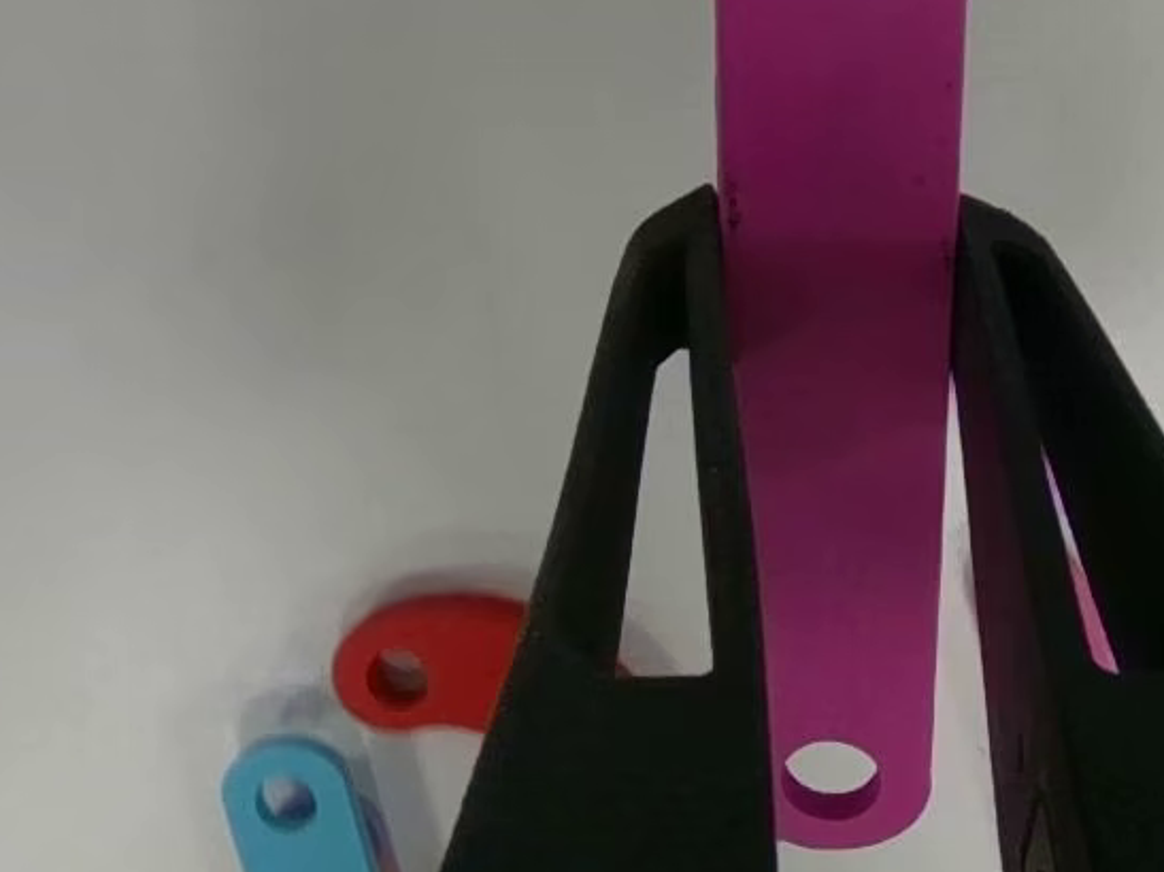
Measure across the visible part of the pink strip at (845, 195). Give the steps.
Physical size ~ 2.1 cm
Opposite edges: (718, 195), (958, 195)
Apparent size = 958 - 718 = 240 px
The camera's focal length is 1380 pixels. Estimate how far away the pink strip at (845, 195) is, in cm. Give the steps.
Distance from the camera = focal length * physical size / apparent size = 1380 * 2.1 / 240 = 12.1 cm
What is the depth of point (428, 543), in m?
0.215
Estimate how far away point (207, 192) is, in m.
0.208
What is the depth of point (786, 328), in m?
0.127
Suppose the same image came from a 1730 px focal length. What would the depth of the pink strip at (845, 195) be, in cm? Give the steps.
Distance from the camera = focal length * physical size / apparent size = 1730 * 2.1 / 240 = 15.1 cm
